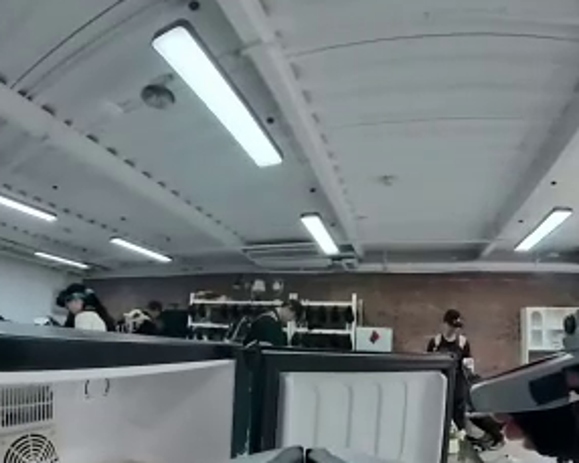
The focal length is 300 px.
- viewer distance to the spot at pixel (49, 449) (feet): 0.9
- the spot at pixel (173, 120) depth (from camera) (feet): 8.0
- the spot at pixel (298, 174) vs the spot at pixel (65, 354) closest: spot at pixel (65, 354)
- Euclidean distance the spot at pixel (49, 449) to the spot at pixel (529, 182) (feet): 11.4
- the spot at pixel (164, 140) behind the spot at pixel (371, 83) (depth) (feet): 2.4
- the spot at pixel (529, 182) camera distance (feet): 8.2
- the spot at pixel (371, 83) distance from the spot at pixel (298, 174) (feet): 4.3
